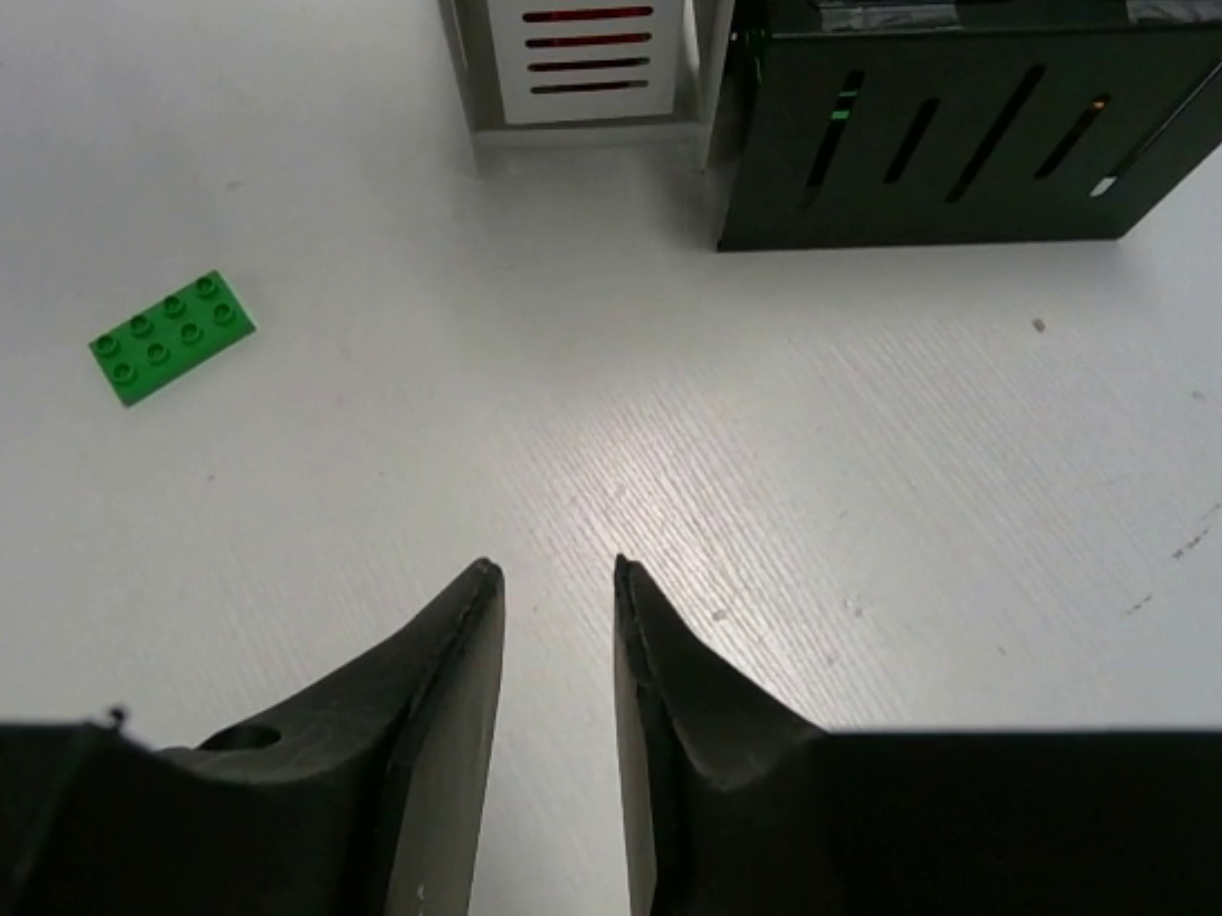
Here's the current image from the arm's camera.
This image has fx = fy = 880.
Is the dark green lego at x=199, y=320 farther from the camera than the black container at x=984, y=101, or is it the other way around?
A: the black container
B: the dark green lego
B
